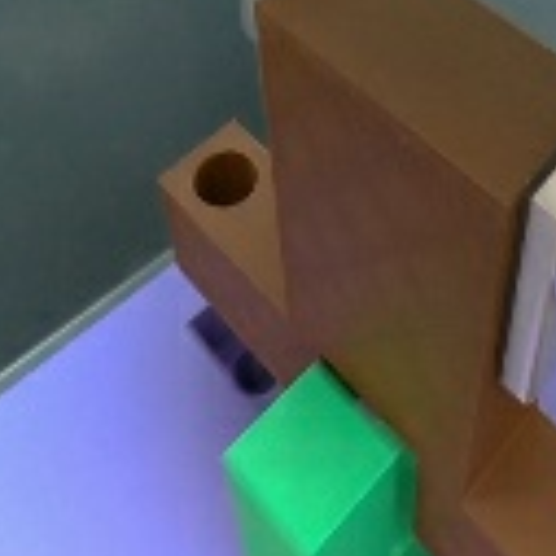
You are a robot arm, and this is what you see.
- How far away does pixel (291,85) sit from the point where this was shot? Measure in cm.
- 13.4 centimetres.
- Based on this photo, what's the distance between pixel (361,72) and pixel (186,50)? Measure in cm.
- 23.8 centimetres.
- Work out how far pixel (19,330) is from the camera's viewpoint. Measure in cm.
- 32.7 centimetres.
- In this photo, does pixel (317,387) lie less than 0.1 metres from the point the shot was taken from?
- No.
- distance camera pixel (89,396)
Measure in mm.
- 246 millimetres.
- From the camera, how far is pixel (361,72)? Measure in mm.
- 119 millimetres.
